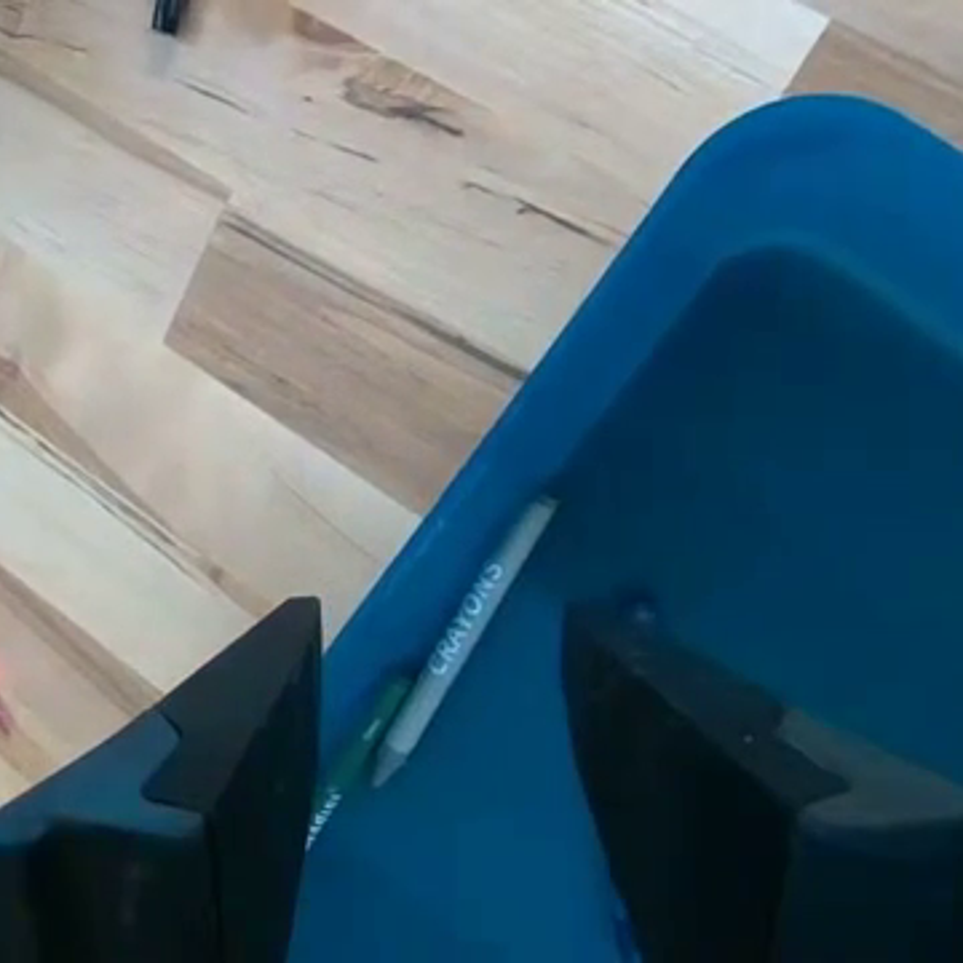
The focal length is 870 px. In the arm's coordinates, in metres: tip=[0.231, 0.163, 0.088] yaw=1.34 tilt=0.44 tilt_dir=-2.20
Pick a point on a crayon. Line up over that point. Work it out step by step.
Crayon: at (453, 651)
Where the gripper would land: (587, 492)
Gap right in the picture ≈ -0.029 m
Gap up in the picture ≈ -0.040 m
Picture right, in the arm's axes = (cos(yaw), sin(yaw)) = (cos(1.34), sin(1.34)) = (0.229, 0.973)
Picture up, in the arm's axes = (-sin(yaw), cos(yaw)) = (-0.973, 0.229)
Move = gap right × picture right + gap up × picture up = -0.029 × (0.229, 0.973) + (-0.040) × (-0.973, 0.229) = (0.032, -0.037) m
Goal = tip + move = (0.231, 0.163) + (0.032, -0.037) = (0.263, 0.126) m
Length of the move = √(0.032² + (-0.037)²) = 0.049 m
Lined up before moving (within 0.02 m)? 0.049 ≥ 0.02, so no
